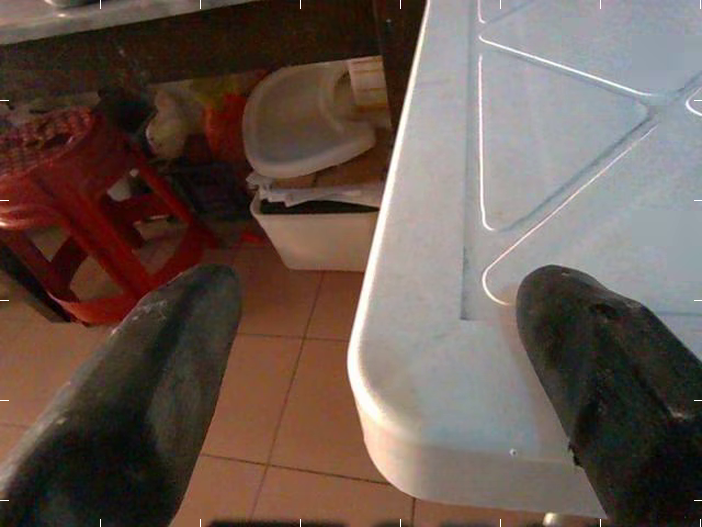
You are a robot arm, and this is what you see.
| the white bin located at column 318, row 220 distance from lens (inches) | 34.9 |
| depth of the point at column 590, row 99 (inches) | 6.9 |
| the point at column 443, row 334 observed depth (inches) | 4.3 |
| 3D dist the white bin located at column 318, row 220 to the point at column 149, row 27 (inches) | 18.5 |
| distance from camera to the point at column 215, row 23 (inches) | 17.7 |
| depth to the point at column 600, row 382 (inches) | 2.8 |
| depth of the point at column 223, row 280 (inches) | 3.6 |
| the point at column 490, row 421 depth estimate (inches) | 3.7 |
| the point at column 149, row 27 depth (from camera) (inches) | 18.6 |
